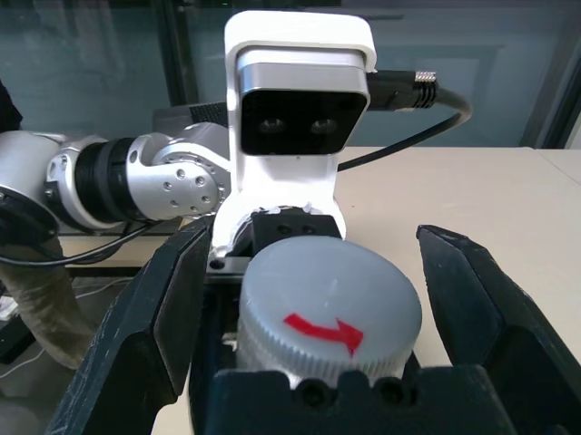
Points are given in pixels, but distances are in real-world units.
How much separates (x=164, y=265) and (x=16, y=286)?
76.2 cm

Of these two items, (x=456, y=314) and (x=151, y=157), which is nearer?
(x=456, y=314)

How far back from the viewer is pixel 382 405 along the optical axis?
0.058 metres

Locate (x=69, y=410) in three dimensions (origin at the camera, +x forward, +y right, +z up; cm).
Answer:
(6.1, -3.7, -3.3)

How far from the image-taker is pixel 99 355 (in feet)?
0.228

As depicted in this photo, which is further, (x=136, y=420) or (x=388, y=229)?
(x=388, y=229)

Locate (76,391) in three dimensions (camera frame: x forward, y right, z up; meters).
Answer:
(0.064, -0.037, -0.031)

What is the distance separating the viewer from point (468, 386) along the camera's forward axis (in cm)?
6.1

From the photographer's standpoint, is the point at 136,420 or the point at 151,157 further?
the point at 151,157

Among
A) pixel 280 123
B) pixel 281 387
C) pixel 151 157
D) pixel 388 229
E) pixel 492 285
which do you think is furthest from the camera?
pixel 388 229

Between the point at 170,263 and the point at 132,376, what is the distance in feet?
0.097

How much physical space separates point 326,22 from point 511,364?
0.136 metres

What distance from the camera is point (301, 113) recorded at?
150 millimetres

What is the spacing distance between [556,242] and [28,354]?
104.5 cm

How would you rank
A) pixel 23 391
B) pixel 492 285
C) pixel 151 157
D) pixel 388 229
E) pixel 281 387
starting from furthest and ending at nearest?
1. pixel 23 391
2. pixel 388 229
3. pixel 151 157
4. pixel 492 285
5. pixel 281 387

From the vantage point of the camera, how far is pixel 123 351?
71 millimetres

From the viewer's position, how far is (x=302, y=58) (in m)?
0.142

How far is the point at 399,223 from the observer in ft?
1.497

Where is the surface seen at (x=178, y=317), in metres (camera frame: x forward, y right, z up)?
(0.088, -0.026, -0.025)

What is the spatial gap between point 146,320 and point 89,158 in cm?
20.7

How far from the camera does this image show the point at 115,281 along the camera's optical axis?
3.196 feet

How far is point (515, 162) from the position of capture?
60.6 cm
